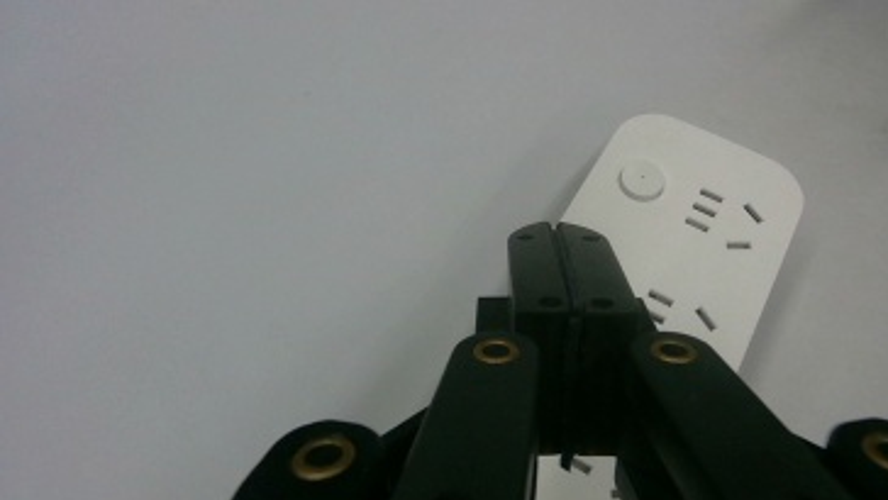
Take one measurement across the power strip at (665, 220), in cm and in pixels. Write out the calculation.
Physical size ~ 6.7 cm
Edge pixels: (587, 181), (775, 275)
Size in the image = sqrt((775 - 587)**2 + (275 - 181)**2) = 210 px
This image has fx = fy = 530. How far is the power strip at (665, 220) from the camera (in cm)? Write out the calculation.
Depth = focal length * physical size / size in the image = 530 * 6.7 / 210 = 16.9 cm
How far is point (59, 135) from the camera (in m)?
0.226
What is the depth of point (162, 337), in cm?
18.8
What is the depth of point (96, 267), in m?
0.200
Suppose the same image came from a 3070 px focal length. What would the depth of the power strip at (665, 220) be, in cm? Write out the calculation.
Depth = focal length * physical size / size in the image = 3070 * 6.7 / 210 = 97.9 cm
